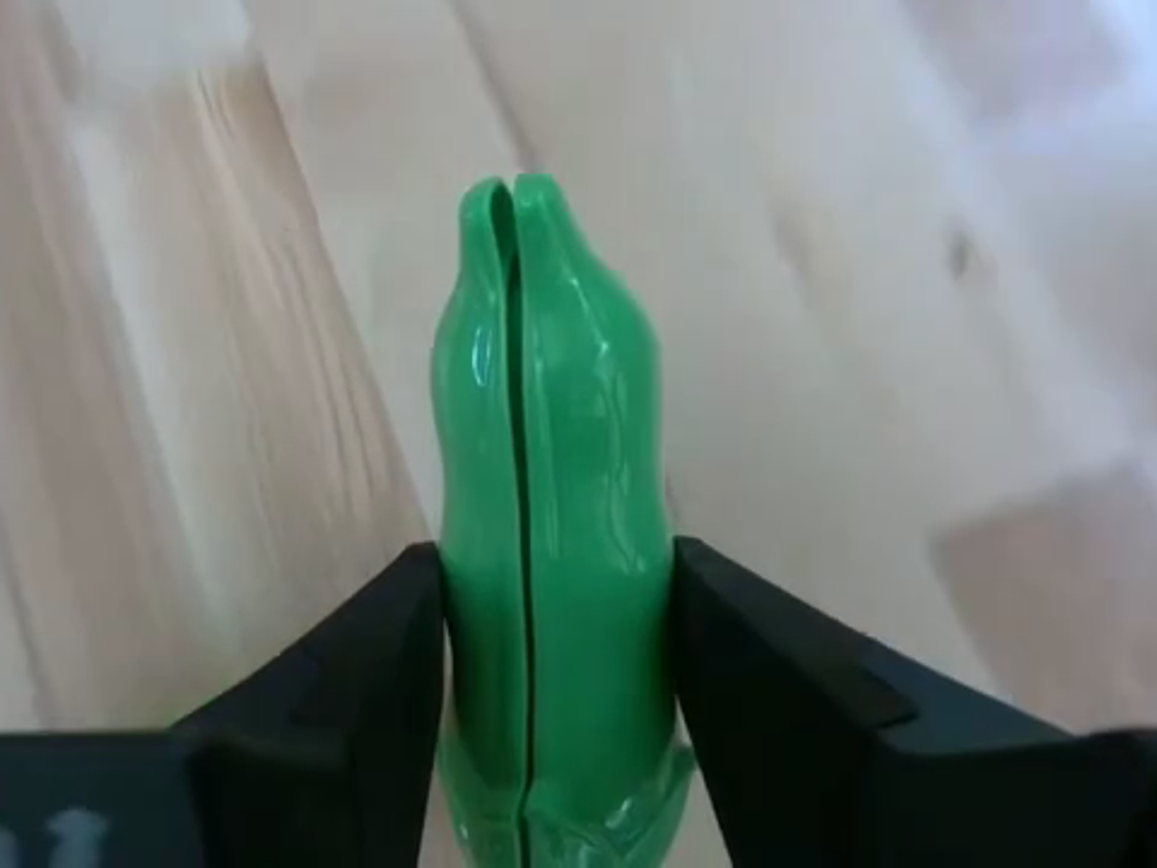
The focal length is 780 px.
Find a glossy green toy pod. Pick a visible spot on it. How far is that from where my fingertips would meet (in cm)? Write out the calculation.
Where the fingertips would meet: at (553, 578), depth: about 11.0 cm
Glossy green toy pod: at (565, 760), depth: about 9.1 cm
Forward = object depth - fingertip depth = 9.1 - 11.0 = -1.9 cm
Right of the fingertips: about 0.0 cm
Down from the fingertips: about 1.8 cm
Straight-line distance = sqrt(forward^2 + right^2 + down^2) = sqrt((-1.9)^2 + 0.0^2 + 1.8^2) = 2.6 cm
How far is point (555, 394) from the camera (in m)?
0.089
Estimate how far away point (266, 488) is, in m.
0.151
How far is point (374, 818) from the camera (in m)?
0.066
